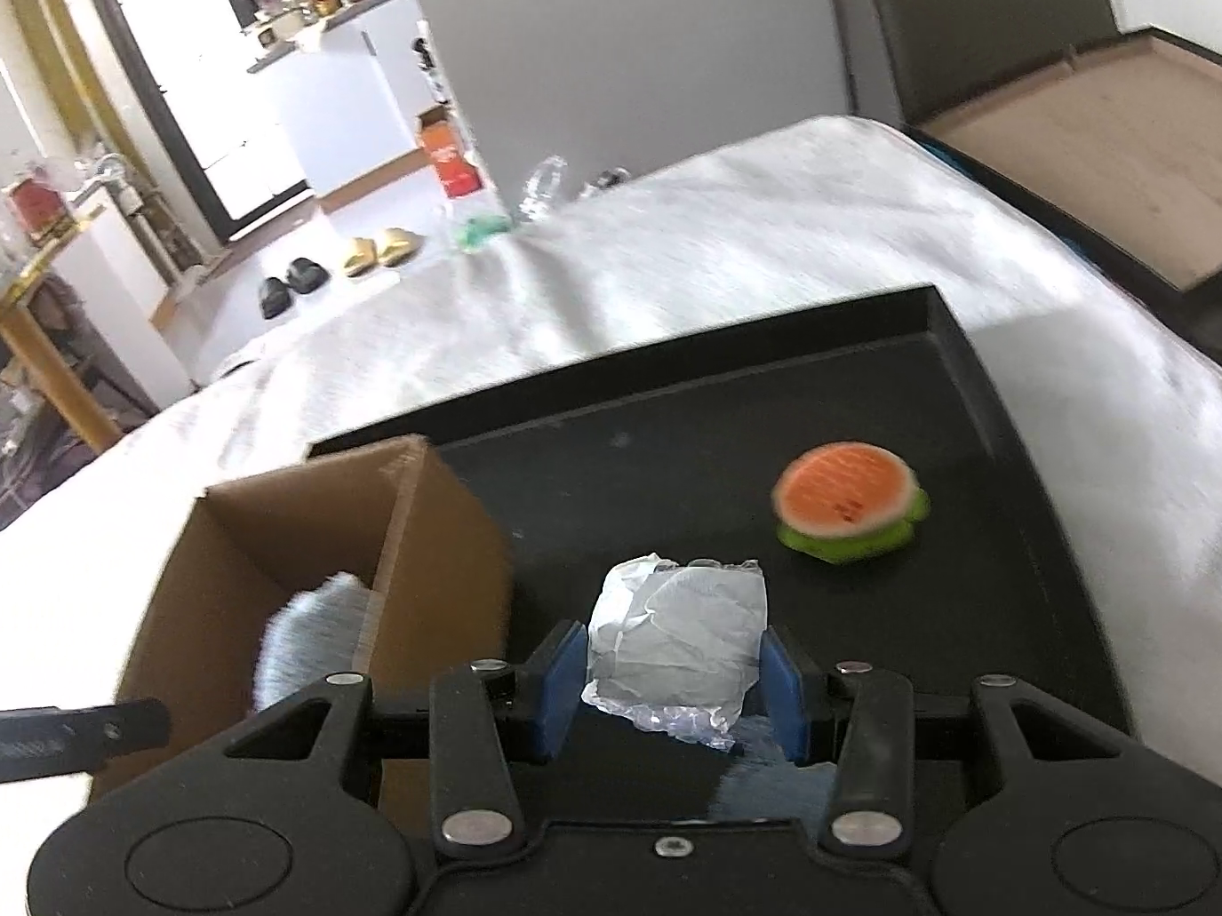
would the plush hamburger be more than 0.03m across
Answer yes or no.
Yes.
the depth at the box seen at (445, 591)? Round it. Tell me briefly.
0.23m or so.
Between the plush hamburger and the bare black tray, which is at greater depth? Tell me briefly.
That would be the bare black tray.
